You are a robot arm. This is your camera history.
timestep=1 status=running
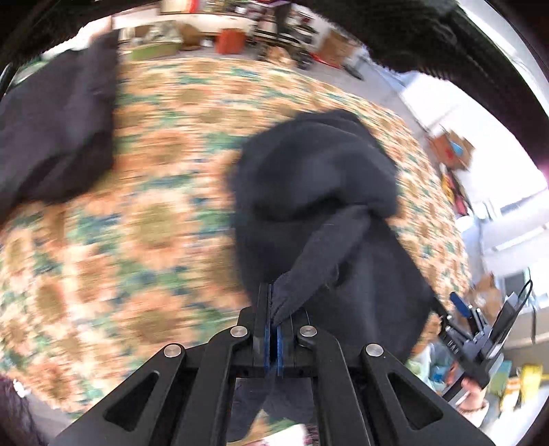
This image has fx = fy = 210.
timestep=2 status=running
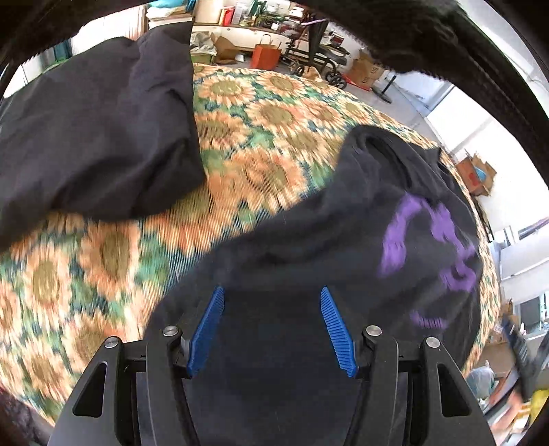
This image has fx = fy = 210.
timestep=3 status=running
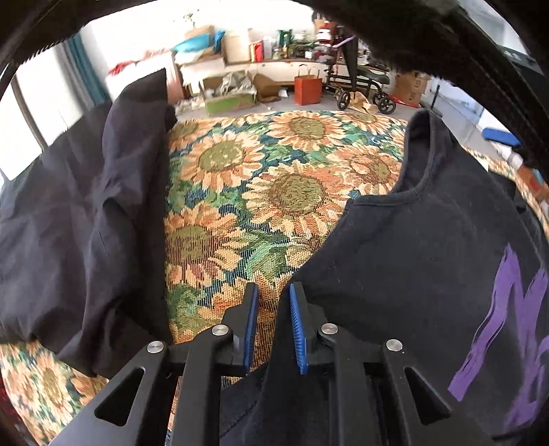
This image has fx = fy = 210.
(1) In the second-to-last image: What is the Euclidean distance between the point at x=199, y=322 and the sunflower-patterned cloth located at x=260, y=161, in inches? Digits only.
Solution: 7.3
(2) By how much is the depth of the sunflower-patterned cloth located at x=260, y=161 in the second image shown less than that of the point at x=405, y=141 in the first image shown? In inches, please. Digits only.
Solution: 8.4
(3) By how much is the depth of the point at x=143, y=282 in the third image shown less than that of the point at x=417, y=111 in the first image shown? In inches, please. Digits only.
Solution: 89.1
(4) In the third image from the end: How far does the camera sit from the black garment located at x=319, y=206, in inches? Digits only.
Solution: 8.6
